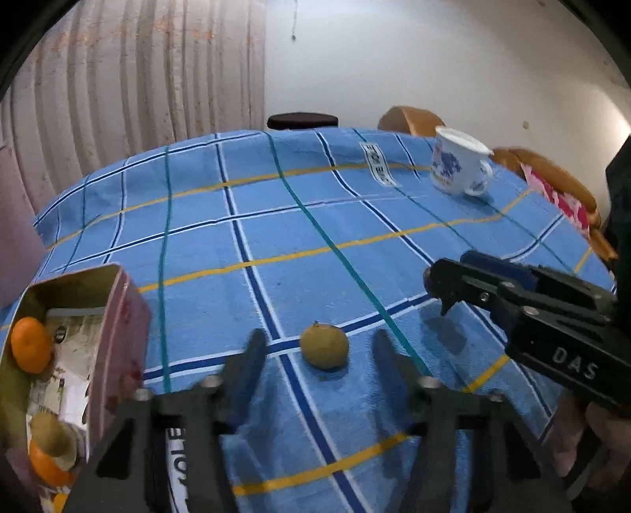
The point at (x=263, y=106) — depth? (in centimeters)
198.7cm.
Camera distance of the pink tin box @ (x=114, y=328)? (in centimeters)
10.0cm.
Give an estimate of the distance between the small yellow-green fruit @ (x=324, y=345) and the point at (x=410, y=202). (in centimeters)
24.6cm.
